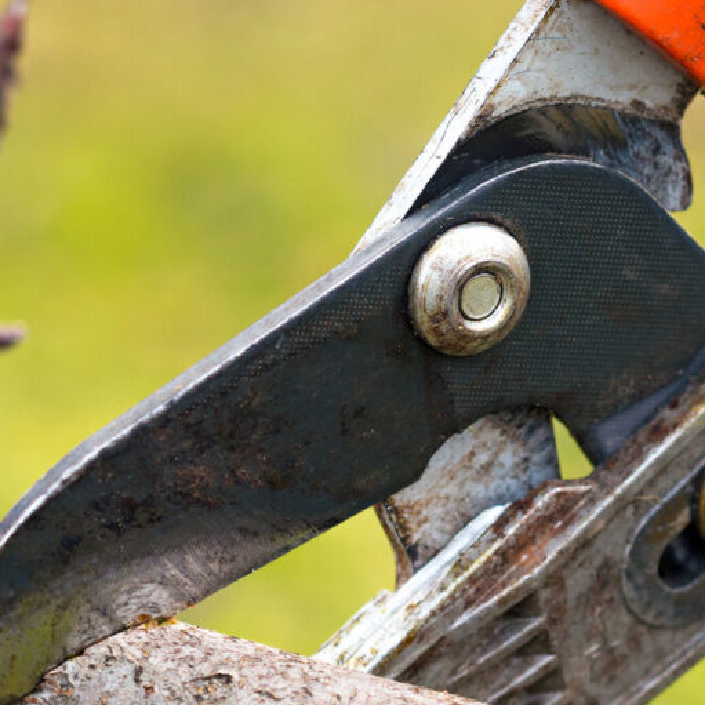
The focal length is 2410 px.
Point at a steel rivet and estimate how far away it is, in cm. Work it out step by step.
Pixel: (469, 289)
Opposite edges: (438, 352), (500, 228)
Size in the image = √((500 - 438)² + (352 - 228)²) = 139 px
Physical size ≈ 1.7 cm
Depth = focal length × physical size / size in the image = 2410 × 1.7 / 139 = 29.5 cm
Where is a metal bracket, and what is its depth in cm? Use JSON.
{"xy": [633, 544], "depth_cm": 30.8}
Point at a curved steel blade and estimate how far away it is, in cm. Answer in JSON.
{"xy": [324, 425], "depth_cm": 28.6}
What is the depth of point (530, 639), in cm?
30.7
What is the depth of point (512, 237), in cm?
29.2
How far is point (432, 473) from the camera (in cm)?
30.4
